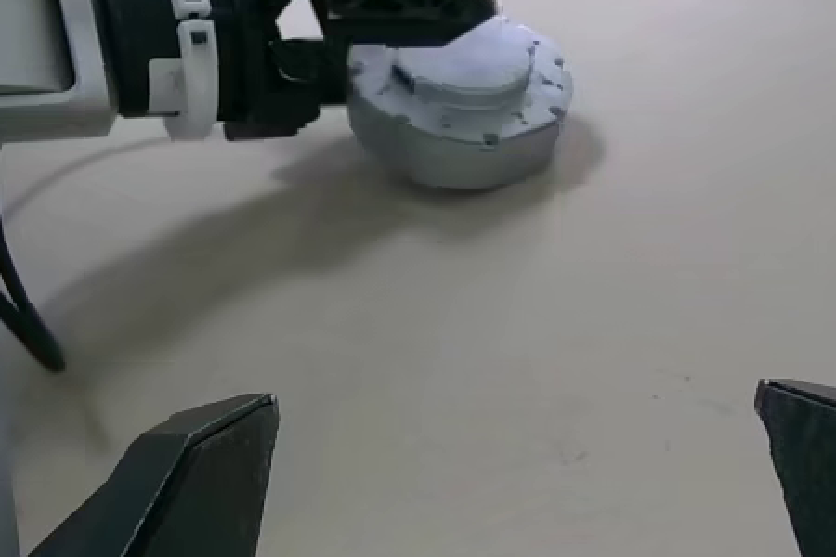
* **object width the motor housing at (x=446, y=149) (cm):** 6.0
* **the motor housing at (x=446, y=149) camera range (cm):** 27.2
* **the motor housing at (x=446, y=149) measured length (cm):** 9.0
